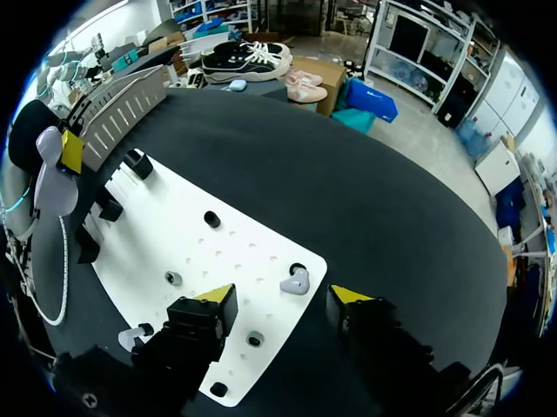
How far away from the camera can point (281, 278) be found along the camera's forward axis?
0.435ft

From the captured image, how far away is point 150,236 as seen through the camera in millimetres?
143

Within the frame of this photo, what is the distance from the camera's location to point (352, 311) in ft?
0.245

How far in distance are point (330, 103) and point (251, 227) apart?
953mm

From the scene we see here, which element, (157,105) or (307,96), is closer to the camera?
(157,105)

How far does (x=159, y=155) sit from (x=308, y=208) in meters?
0.204

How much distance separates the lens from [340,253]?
148mm

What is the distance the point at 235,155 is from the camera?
0.623 ft

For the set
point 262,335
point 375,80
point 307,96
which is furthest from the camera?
point 375,80

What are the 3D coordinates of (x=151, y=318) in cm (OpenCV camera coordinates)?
(-11.5, 8.9, 11.4)

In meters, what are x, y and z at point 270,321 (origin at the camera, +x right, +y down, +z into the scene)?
(-0.009, 0.076, 0.119)

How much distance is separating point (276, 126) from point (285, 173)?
0.078 m

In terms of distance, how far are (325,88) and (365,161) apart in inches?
30.81

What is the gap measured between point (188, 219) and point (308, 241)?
10.8 centimetres

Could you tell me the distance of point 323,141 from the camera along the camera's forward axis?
7.88 inches

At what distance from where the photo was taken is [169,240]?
0.468 ft

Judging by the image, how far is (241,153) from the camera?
0.626 ft

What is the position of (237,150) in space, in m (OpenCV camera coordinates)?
(-0.051, -0.076, 0.192)

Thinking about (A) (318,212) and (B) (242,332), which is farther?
(A) (318,212)

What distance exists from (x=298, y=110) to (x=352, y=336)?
26.0 cm

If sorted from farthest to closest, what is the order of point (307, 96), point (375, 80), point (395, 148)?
1. point (375, 80)
2. point (395, 148)
3. point (307, 96)

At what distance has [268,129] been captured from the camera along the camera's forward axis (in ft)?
0.679
